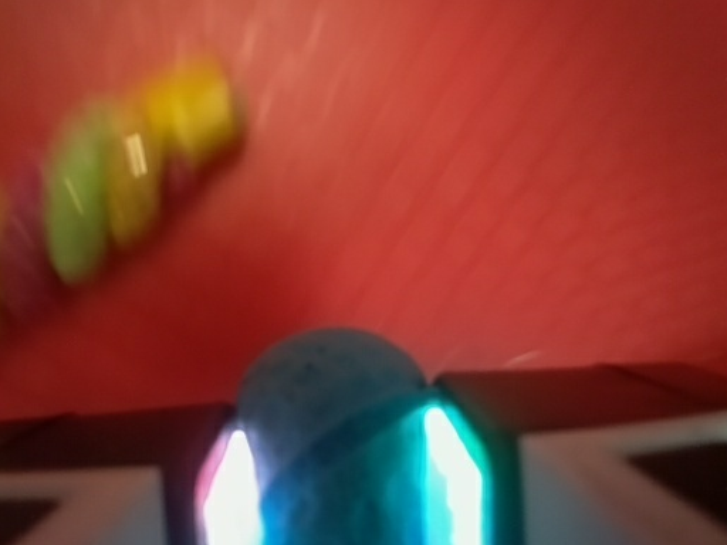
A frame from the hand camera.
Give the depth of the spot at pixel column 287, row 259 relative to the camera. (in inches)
3.6 inches, roughly.

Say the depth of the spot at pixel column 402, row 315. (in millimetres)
Looks like 98 millimetres.

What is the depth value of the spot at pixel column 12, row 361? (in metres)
Around 0.080 metres.

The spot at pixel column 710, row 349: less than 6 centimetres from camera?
nope

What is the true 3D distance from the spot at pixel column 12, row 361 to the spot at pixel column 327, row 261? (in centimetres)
About 6.2 centimetres apart.

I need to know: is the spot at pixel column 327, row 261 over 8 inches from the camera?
nope

